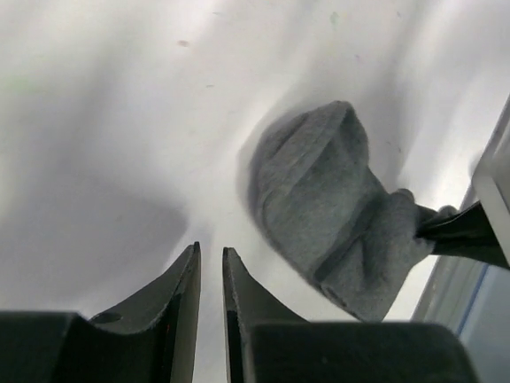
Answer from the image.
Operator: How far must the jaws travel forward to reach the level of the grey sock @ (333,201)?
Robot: 2.3 in
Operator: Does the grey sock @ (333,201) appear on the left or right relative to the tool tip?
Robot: Right
